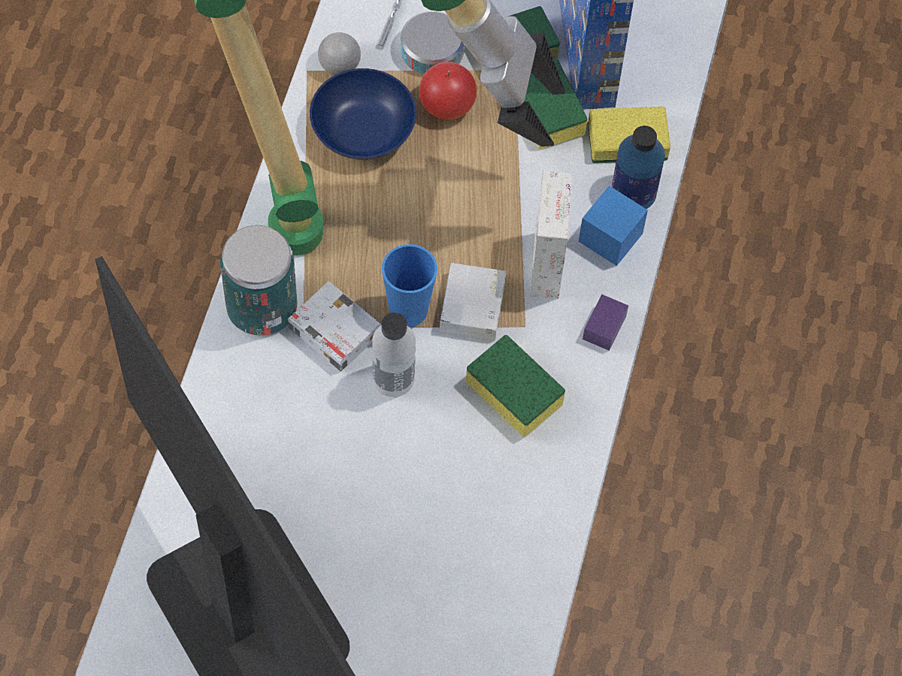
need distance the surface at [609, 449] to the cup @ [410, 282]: About 0.32 metres apart.
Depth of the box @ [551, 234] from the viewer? Maybe 2.63 metres.
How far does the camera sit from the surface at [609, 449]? Maybe 2.67 metres.
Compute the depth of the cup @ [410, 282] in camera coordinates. It's roughly 2.73 metres from the lens.
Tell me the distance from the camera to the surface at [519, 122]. Roughly 2.57 metres.
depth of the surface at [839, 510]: Roughly 3.35 metres from the viewpoint.
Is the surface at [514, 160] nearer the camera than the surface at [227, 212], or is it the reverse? The surface at [514, 160] is nearer the lens.
